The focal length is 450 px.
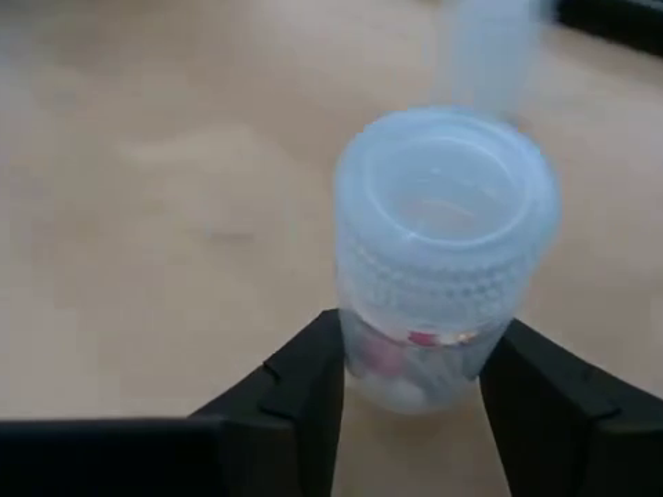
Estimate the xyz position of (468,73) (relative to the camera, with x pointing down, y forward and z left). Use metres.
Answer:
(-0.064, 0.162, -0.051)

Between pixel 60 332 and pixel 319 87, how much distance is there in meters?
0.147

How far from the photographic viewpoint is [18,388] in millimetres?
130

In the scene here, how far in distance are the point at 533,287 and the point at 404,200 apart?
0.090 m

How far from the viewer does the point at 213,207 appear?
0.169 m

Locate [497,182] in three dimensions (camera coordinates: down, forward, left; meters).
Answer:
(-0.009, 0.060, -0.023)

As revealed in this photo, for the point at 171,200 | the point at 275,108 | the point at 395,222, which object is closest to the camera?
the point at 395,222

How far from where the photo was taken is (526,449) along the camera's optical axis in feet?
0.246

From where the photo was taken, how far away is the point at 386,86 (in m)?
0.210

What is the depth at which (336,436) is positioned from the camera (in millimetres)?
87

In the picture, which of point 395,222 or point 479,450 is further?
point 479,450

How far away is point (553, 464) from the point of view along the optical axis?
0.217 ft

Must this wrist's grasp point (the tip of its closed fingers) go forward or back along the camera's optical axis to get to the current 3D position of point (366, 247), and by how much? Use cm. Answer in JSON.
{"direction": "back", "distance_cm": 4.9}

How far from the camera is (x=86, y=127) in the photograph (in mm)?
212

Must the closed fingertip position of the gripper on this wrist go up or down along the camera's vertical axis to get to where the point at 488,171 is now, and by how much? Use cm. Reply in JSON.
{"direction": "up", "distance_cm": 3.0}

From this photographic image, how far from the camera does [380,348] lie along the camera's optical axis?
0.241 ft

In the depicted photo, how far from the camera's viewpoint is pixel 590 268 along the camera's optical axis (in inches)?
5.21

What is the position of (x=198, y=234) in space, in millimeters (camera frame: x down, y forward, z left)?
(-5, 161, 46)

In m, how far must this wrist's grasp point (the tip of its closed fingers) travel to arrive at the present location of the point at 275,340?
0.042

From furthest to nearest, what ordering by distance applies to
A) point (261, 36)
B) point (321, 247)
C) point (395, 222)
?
point (261, 36), point (321, 247), point (395, 222)

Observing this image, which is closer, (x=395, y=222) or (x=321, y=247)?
(x=395, y=222)

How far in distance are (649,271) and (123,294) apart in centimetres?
16.4

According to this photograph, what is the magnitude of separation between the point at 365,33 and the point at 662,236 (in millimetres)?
181

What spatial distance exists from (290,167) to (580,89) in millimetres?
135

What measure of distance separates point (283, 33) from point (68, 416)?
21.5cm

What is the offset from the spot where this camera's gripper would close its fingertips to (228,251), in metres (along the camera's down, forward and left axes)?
(-0.018, 0.046, 0.053)
